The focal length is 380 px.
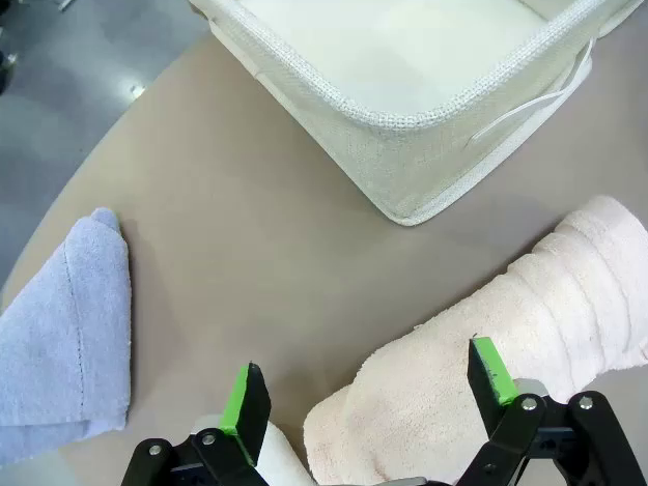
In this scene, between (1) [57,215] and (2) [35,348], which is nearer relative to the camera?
(2) [35,348]

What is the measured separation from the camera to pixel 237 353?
26.0cm

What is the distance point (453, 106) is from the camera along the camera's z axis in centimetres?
10.6

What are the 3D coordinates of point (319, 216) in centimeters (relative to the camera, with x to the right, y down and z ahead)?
(-0.3, -1.9, 25.8)

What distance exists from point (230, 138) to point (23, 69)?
283.9 cm

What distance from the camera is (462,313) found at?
0.173 m

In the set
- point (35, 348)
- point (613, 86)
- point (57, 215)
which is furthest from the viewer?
point (57, 215)

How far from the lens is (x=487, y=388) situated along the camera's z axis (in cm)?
10.1

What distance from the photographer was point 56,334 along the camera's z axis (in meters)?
0.213

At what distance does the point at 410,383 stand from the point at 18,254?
7.244ft

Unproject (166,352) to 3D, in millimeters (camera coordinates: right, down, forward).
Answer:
(-126, 87, 274)

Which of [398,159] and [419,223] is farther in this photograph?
[419,223]

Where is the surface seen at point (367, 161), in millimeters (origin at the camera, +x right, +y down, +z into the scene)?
(19, -36, 160)

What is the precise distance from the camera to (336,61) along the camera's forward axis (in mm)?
269

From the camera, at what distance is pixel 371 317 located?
0.242m

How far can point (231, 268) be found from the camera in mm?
269

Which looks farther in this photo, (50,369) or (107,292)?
(107,292)

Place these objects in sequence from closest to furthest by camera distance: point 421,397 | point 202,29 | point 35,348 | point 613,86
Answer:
point 421,397 → point 35,348 → point 613,86 → point 202,29

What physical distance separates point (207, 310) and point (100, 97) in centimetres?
177.4

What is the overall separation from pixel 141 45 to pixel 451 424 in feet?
6.417

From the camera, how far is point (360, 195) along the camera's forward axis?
253mm

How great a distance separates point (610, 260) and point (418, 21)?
225 millimetres

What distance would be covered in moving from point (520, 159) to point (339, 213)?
0.133 meters
